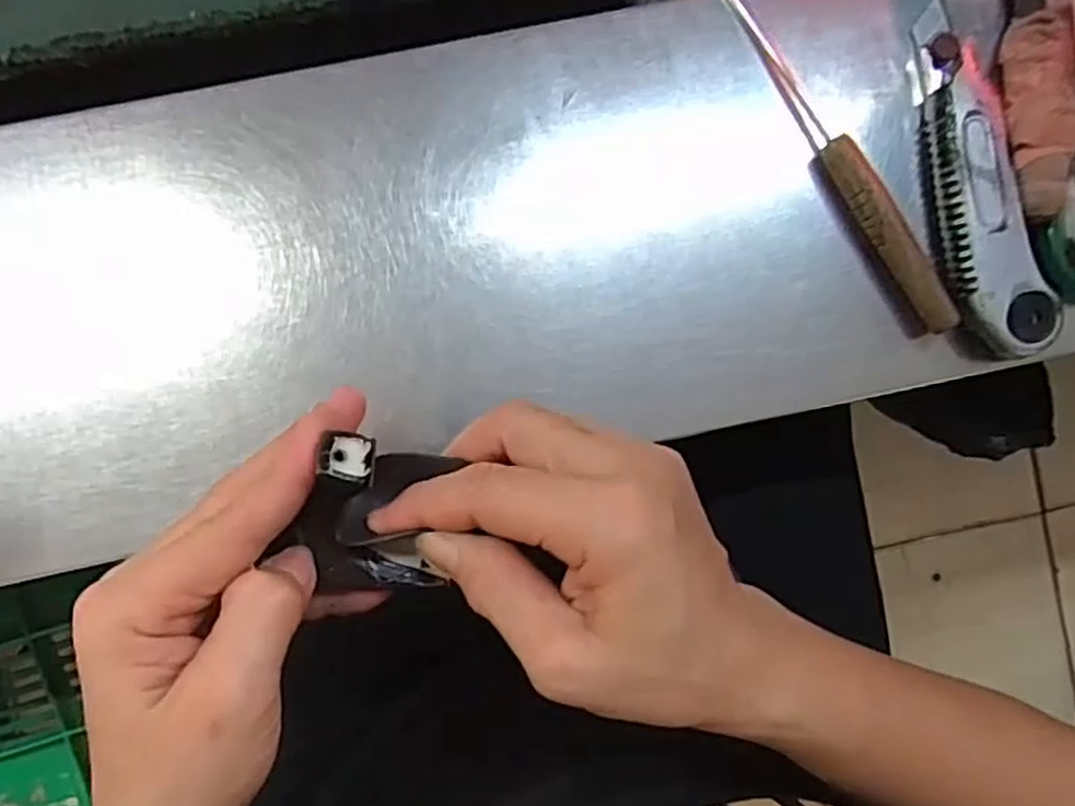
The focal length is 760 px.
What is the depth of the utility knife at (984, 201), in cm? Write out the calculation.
Edge pixels: (921, 15), (1027, 360)
Actual size parallel to the image plane ≈ 16.7 cm
Apparent size = sqrt((1027 - 921)^2 + (360 - 15)^2) = 361 px
Distance = focal length * actual size / apparent size = 760 * 16.7 / 361 = 35.2 cm
